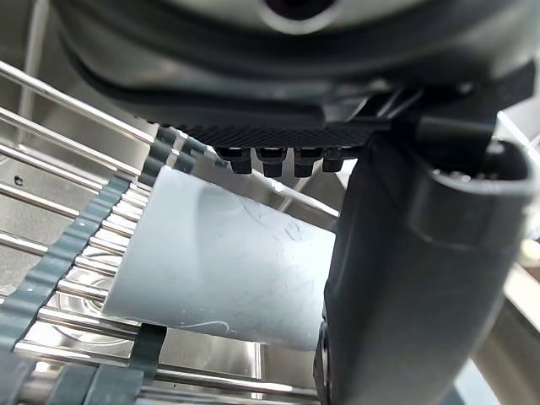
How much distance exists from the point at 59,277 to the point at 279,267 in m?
0.099

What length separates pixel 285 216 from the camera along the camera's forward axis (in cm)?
14.2

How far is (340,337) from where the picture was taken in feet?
0.207

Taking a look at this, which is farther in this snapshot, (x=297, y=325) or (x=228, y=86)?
(x=297, y=325)

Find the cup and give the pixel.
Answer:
(218, 271)

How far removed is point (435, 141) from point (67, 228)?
16.8cm

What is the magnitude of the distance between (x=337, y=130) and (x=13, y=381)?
0.345 ft

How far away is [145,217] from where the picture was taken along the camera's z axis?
0.104 m

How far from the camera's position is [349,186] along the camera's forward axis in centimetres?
6.2

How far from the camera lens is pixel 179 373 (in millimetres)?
120

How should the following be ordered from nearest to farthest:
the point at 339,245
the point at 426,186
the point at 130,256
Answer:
the point at 426,186, the point at 339,245, the point at 130,256

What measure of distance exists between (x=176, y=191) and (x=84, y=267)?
64 millimetres

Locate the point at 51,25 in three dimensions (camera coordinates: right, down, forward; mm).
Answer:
(-240, -198, 252)

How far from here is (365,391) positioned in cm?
6.1

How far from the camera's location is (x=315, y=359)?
77 mm

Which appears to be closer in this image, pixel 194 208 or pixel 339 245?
pixel 339 245

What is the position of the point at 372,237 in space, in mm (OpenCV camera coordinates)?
(19, 5, 53)

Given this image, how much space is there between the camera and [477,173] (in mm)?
49
